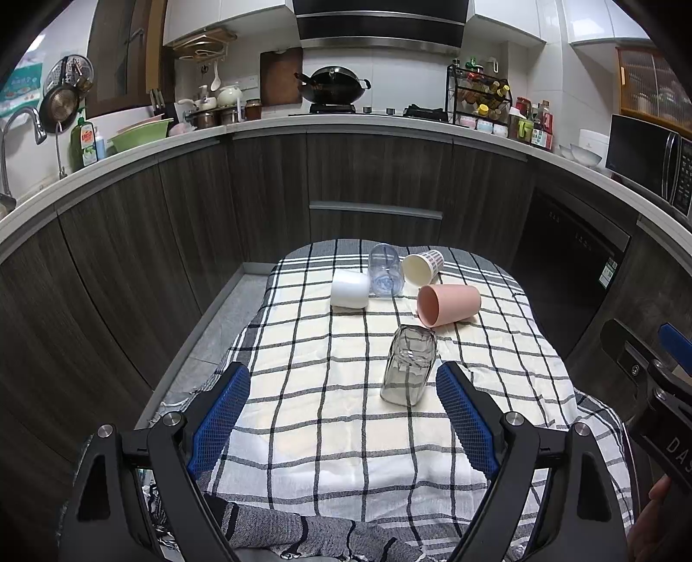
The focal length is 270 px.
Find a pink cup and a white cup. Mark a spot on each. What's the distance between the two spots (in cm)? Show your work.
Pink cup: pixel (443, 305), depth ≈ 40.6 cm
White cup: pixel (349, 287), depth ≈ 44.6 cm
Offset across the image ≈ 15.3 cm
Depth offset = 44.6 - 40.6 = 4.0 cm
Straight-line distance = sqrt(offset across the image^2 + depth offset^2) = sqrt(15.3^2 + 4.0^2) = 15.8 cm
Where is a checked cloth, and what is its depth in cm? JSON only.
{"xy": [315, 443], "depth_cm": 28.1}
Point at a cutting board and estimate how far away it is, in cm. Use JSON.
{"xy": [275, 90], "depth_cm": 119.9}
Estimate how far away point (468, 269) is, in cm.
59.9
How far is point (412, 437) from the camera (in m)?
0.285
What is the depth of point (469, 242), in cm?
109.9
